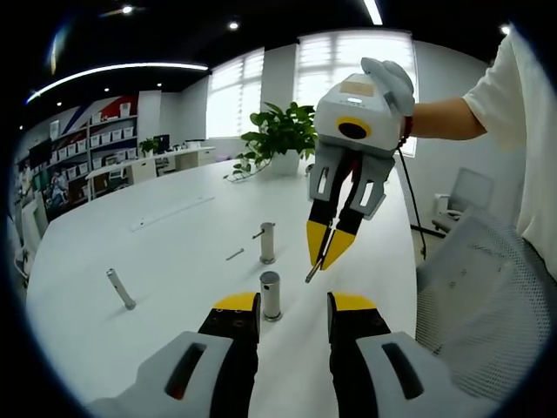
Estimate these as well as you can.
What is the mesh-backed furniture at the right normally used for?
It is normally used for sitting on.

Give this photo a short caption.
Handheld gripper holding a metal pin over a white table

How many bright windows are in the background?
There are two bright windows.

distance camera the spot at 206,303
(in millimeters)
About 198 millimeters.

